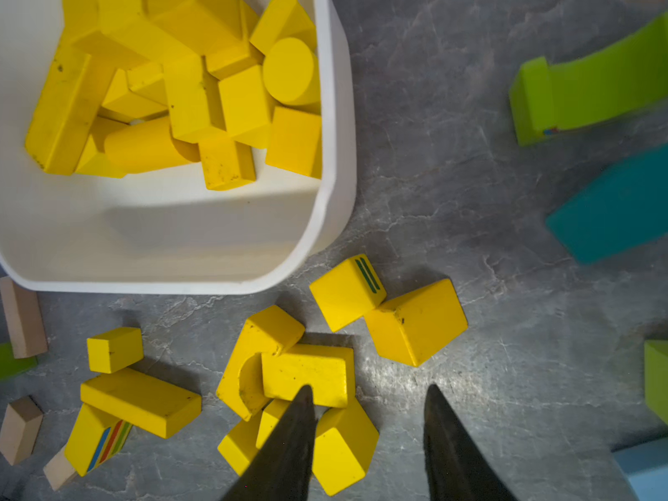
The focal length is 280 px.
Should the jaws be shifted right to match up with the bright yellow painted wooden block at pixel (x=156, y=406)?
No
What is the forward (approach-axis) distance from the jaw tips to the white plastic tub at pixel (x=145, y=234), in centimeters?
~14 cm
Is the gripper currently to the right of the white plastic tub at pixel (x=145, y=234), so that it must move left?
Yes
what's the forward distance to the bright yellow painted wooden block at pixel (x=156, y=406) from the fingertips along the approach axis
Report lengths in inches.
~3 in
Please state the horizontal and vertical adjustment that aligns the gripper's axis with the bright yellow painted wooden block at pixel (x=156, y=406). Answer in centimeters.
Left by 15 cm / down by 10 cm
